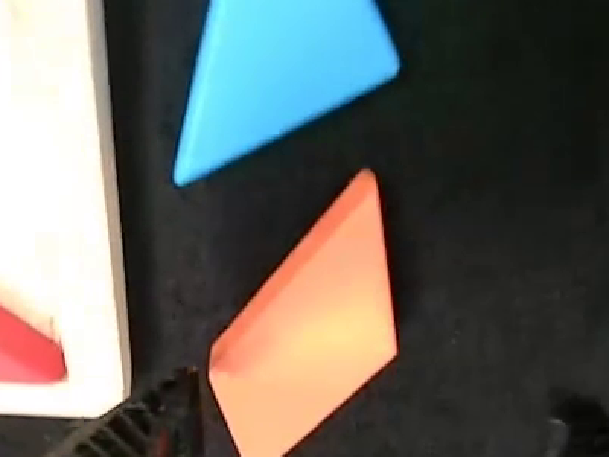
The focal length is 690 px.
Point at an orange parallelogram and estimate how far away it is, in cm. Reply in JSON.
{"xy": [308, 326], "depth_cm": 11.9}
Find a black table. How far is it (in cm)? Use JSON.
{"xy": [515, 169], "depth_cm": 10.8}
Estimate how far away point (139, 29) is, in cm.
9.4
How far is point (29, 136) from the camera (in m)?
0.102
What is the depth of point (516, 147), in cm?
10.5
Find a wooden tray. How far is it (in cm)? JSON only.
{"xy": [108, 169], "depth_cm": 10.5}
